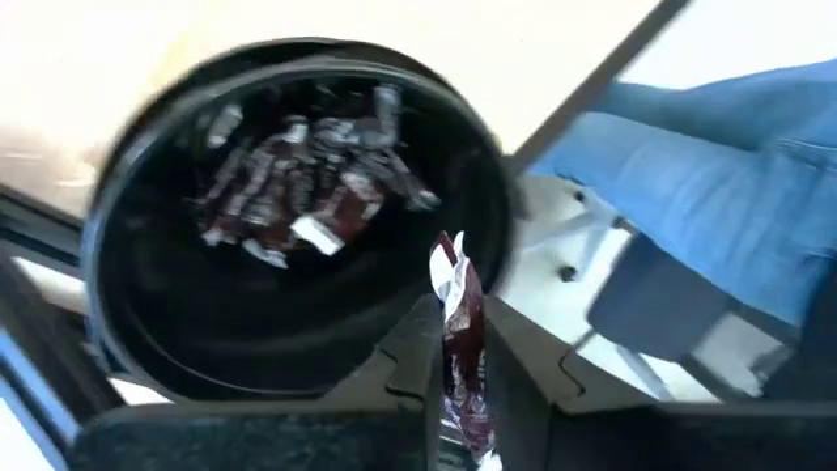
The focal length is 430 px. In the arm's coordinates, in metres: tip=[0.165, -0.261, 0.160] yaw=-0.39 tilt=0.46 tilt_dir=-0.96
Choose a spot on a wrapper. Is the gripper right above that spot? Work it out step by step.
Wrapper: pixel (451, 267)
Going straight down, the gripper lands at: (328, 123)
Offset right in the image: about 0.000 m
Offset up in the image: about 0.011 m (measured in the arm's xy plane; from this camera angle, the point appears below the landing spot)
Image right, in the arm's axes = (cos(yaw), sin(yaw)) = (cos(-0.39), sin(-0.39)) = (0.925, -0.380)
Image up, in the arm's axes = (-sin(yaw), cos(yaw)) = (0.380, 0.925)
Move = offset right * image right + offset up * image up = 0.000 * (0.925, -0.380) + 0.011 * (0.380, 0.925) = (0.004, 0.010) m
Target = tip + move = (0.165, -0.261) + (0.004, 0.010) = (0.169, -0.251) m
Length of the move = sqrt(0.004^2 + 0.010^2) = 0.011 m
Lined up (within 0.02 m)? 0.011 < 0.02, so yes
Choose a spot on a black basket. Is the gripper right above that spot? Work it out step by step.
Black basket: pixel (158, 329)
Going straight down, the gripper lands at: (328, 123)
Offset right in the image: about -0.084 m
Offset up in the image: about -0.027 m
Image right, in the arm's axes = (cos(yaw), sin(yaw)) = (cos(-0.39), sin(-0.39)) = (0.925, -0.380)
Image up, in the arm's axes = (-sin(yaw), cos(yaw)) = (0.380, 0.925)
Move = offset right * image right + offset up * image up = -0.084 * (0.925, -0.380) + (-0.027) * (0.380, 0.925) = (-0.088, 0.007) m
Target = tip + move = (0.165, -0.261) + (-0.088, 0.007) = (0.077, -0.254) m
Length of the move = sqrt((-0.088)^2 + 0.007^2) = 0.088 m
Lined up (within 0.02 m)? 0.088 >= 0.02, so no
